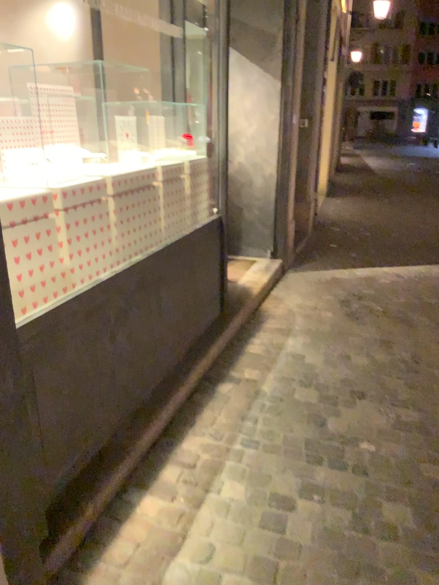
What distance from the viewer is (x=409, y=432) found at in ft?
7.68

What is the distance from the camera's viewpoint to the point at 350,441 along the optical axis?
224 centimetres

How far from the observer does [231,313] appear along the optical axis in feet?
11.6

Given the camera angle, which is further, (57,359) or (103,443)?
(103,443)

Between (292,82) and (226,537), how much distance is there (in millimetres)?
3938

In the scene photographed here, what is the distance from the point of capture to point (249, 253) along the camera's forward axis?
4820 millimetres

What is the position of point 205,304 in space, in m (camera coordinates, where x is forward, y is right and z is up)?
(3.16, -0.08, -0.12)

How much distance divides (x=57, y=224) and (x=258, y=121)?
299 centimetres

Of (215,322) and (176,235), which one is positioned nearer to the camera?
(176,235)

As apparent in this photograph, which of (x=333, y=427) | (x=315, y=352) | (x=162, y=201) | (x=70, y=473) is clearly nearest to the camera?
(x=70, y=473)

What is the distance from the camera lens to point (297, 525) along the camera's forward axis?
1751 millimetres

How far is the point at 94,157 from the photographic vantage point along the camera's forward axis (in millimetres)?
2535

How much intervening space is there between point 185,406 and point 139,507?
27.2 inches

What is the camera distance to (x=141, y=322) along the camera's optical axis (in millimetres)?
2287

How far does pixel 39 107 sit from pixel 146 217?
29.7 inches

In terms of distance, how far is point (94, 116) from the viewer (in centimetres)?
272

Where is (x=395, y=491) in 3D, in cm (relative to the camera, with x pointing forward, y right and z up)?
(195, 71, -82)

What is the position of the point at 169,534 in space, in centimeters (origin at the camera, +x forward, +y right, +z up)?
(169, -17, -87)

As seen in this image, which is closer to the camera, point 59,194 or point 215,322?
point 59,194

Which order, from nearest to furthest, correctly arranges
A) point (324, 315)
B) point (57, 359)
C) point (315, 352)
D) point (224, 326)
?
1. point (57, 359)
2. point (315, 352)
3. point (224, 326)
4. point (324, 315)

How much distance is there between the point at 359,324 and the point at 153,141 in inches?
77.3

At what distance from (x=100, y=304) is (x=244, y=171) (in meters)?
3.02

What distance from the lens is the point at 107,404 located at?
6.74 ft
